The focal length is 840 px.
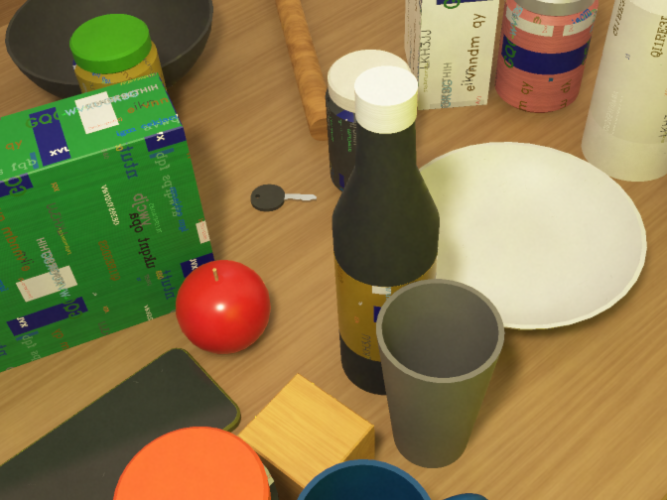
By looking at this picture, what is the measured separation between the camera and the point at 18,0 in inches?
92.07

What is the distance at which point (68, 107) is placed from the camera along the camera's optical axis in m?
0.506

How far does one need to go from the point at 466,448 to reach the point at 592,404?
8.8cm

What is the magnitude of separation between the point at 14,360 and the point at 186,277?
13.0 centimetres

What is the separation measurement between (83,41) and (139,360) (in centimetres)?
23.7

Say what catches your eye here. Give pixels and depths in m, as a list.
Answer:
- bottle (380, 219): 0.436 m
- block (306, 436): 0.477 m
- bowl (535, 231): 0.634 m
- key (275, 197): 0.671 m

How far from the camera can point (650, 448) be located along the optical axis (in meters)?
0.519

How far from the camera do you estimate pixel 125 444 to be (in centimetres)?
52.7

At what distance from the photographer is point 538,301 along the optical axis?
592mm

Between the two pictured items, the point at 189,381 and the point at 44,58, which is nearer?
the point at 189,381

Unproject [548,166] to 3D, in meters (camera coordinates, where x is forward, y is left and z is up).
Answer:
(0.649, -0.166, 0.065)

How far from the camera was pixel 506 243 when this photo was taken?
628mm

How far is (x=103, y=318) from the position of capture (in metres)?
0.579

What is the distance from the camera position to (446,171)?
2.130ft

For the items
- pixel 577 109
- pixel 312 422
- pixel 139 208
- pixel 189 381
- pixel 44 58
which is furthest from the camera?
pixel 44 58

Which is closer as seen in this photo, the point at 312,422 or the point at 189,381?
the point at 312,422

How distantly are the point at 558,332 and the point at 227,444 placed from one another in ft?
0.918

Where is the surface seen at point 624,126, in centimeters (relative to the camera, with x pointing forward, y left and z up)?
(63.5, -21.9, 9.3)
